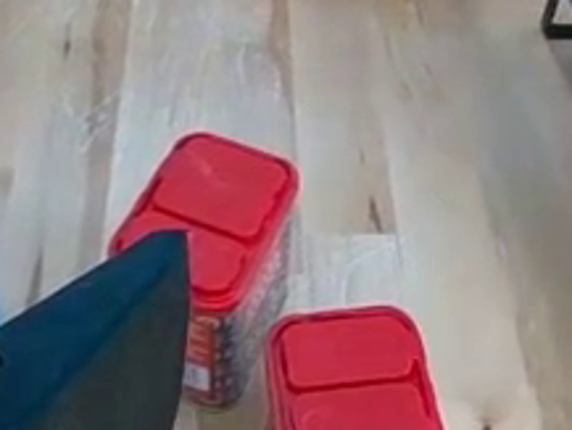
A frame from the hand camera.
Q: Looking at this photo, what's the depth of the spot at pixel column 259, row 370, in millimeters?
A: 347 mm
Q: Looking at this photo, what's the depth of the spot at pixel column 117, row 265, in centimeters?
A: 9.6 cm
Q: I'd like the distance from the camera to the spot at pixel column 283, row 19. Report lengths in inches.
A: 18.5 in
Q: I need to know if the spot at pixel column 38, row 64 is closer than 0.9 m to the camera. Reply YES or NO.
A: YES
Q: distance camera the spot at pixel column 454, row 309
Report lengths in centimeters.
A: 36.6 cm
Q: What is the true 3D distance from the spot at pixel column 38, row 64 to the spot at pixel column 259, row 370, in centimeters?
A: 20.5 cm
